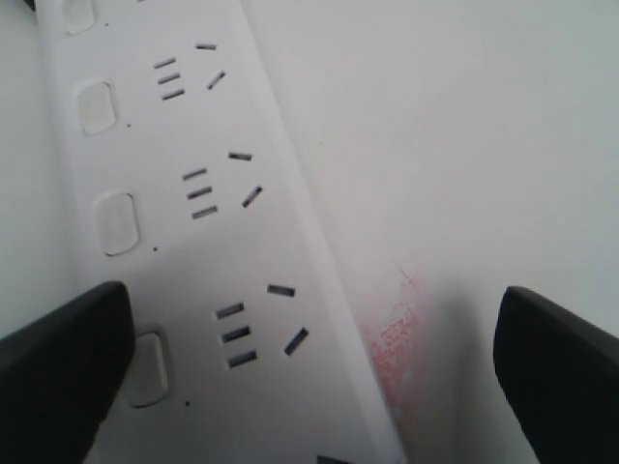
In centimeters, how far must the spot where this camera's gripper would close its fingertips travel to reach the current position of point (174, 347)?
3.5

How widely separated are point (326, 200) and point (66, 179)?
77 millimetres

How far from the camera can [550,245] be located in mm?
136

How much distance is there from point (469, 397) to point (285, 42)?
126 millimetres

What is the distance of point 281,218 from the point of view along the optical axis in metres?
0.128

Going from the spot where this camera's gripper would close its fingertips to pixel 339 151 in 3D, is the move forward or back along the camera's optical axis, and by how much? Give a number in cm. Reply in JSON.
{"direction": "forward", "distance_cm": 3.3}

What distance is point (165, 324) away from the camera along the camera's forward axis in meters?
0.122

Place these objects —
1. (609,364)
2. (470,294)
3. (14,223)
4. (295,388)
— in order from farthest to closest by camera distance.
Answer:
(14,223) > (470,294) > (295,388) > (609,364)

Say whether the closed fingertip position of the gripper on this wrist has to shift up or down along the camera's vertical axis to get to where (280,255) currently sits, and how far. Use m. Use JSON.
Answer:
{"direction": "up", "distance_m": 0.021}

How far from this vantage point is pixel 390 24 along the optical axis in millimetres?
164

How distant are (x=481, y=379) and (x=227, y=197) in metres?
0.084

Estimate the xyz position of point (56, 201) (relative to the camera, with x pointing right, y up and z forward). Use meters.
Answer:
(-0.084, 0.002, 0.161)

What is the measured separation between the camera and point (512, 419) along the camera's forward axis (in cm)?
12.4

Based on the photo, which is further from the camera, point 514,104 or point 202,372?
point 514,104

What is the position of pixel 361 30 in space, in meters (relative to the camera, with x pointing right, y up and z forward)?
(0.018, 0.061, 0.165)

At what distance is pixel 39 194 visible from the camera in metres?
0.163

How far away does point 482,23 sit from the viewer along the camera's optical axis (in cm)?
15.9

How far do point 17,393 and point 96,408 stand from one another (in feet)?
0.098

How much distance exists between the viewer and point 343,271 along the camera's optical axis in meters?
0.140

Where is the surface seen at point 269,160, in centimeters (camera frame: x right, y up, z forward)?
(-1.1, 1.3, 13.3)

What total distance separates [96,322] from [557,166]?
13.0 cm

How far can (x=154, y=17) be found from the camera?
0.153 meters

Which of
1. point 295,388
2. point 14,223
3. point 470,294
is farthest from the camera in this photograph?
point 14,223

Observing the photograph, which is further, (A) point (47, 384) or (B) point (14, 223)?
(B) point (14, 223)

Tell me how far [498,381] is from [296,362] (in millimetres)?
55

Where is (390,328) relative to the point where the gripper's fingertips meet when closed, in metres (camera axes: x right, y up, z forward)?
(0.021, 0.000, 0.014)

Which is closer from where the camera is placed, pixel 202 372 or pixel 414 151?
pixel 202 372
